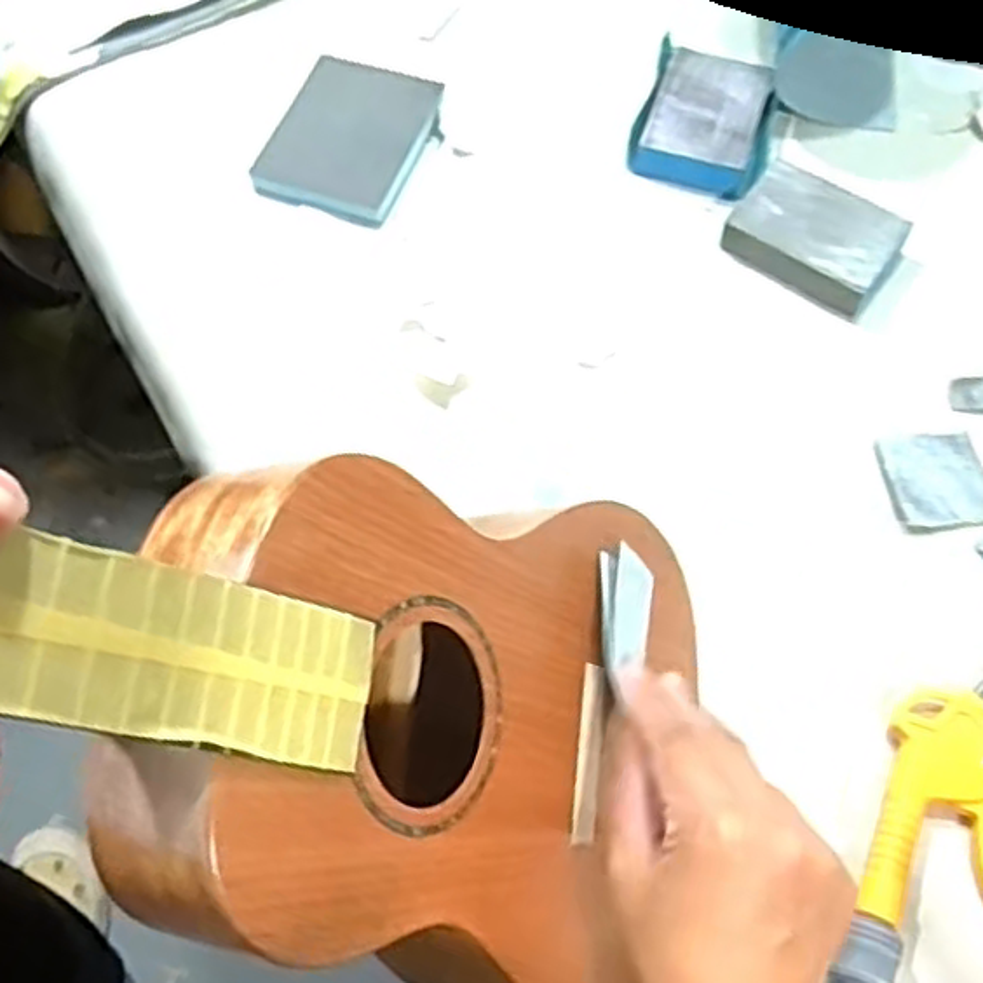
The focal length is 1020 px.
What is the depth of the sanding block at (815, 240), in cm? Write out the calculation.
Edges: (742, 198), (889, 278)
Real size ≈ 10.6 cm
Size in pixels = √((889 − 742)² + (278 − 198)²) = 167 px
Depth = focal length × real size / size in pixels = 1020 × 10.6 / 167 = 64.7 cm
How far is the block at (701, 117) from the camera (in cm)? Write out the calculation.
Edges: (726, 57), (684, 189)
Real size ≈ 9.4 cm
Size in pixels = √((726 − 684)² + (189 − 57)²) = 139 px
Depth = focal length × real size / size in pixels = 1020 × 9.4 / 139 = 69.0 cm
